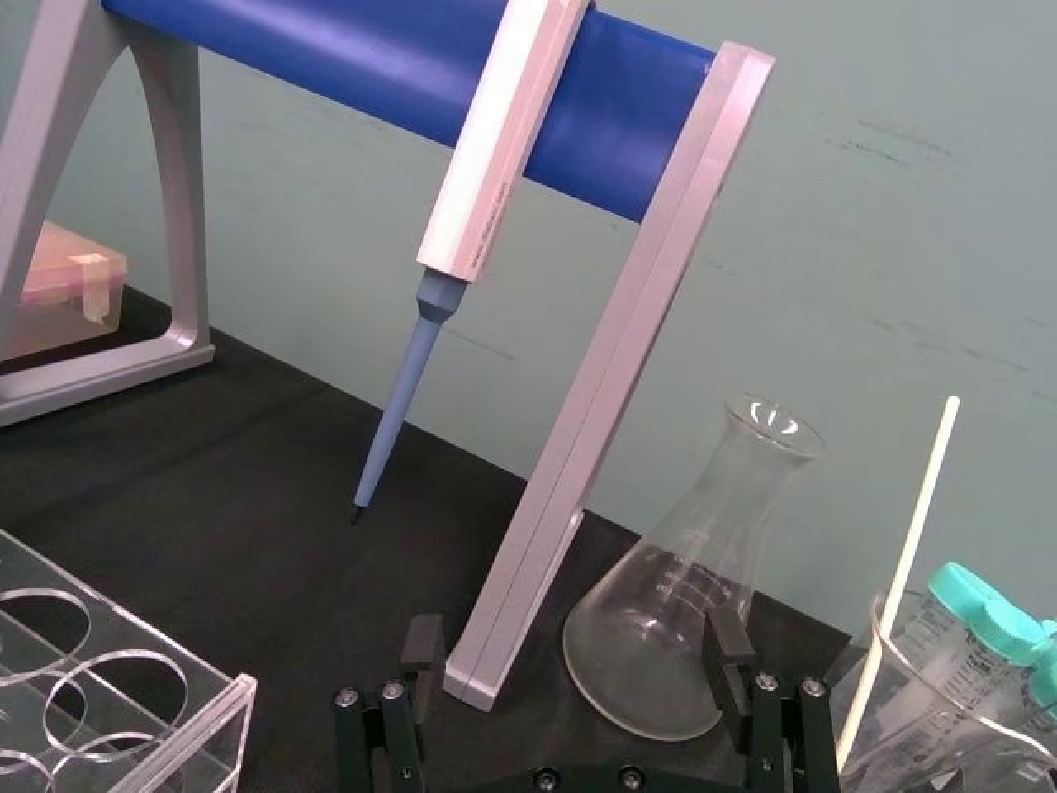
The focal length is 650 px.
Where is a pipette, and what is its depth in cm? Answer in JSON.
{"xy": [537, 28], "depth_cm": 21.7}
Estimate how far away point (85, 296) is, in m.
0.406
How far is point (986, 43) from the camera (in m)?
0.495
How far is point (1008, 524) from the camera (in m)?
0.597
